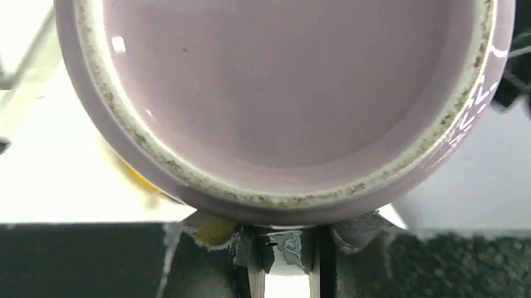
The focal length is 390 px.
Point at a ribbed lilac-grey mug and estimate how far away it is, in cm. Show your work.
Location: (286, 39)
Opposite edges: (62, 49), (506, 49)
Size in pixels = 506 - 62 = 444 px
Actual size ≈ 8.4 cm
Depth = focal length · actual size / size in pixels = 390 · 8.4 / 444 = 7.4 cm
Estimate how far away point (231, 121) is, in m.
0.077
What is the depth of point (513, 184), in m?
0.666
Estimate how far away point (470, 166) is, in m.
0.695
